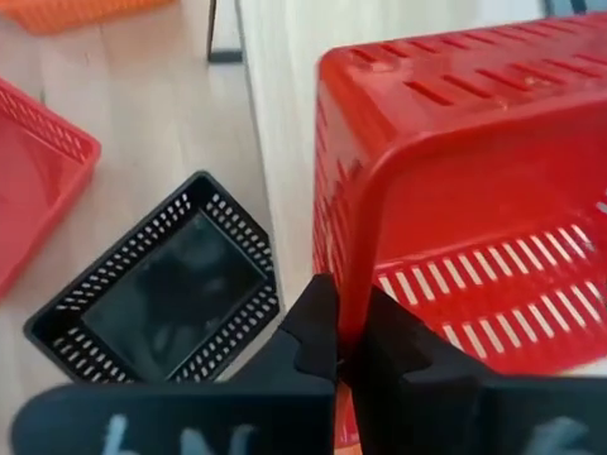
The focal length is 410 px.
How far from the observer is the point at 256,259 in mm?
340

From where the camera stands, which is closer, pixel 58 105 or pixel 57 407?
pixel 57 407

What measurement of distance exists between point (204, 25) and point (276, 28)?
0.194 m

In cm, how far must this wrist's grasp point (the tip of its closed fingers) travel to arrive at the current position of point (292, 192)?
10.0

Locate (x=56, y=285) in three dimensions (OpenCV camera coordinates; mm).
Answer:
(-191, 44, 310)

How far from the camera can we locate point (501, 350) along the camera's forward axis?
16.3 cm

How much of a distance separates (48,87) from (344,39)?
253 millimetres

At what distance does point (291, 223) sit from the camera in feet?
0.656

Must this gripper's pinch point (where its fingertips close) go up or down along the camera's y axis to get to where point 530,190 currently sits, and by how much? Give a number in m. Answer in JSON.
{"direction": "up", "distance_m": 0.035}

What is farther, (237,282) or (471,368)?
(237,282)

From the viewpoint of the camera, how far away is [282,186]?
20.2 centimetres

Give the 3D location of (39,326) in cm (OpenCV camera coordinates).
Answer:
(-17.3, 6.5, 26.3)

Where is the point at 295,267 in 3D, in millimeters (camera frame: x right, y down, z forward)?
(-4, 19, 197)

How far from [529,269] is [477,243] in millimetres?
24

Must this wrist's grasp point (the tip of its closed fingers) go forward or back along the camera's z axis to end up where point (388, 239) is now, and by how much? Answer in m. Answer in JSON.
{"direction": "forward", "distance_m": 0.064}

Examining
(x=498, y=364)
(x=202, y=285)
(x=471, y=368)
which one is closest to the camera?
(x=471, y=368)

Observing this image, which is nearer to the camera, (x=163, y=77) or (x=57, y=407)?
(x=57, y=407)

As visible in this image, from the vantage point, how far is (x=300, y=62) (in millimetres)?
213

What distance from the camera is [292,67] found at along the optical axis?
212 mm

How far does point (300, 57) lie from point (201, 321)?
22.2cm

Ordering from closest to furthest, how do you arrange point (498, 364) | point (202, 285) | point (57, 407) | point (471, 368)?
1. point (57, 407)
2. point (471, 368)
3. point (498, 364)
4. point (202, 285)

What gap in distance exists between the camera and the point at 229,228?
0.331m

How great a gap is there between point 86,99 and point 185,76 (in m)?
0.085

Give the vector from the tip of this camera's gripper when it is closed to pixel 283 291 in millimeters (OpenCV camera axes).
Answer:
(-17, 11, 85)

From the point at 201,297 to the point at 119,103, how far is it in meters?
0.178

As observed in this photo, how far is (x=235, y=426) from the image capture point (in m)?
0.035

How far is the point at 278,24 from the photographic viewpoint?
0.214 m
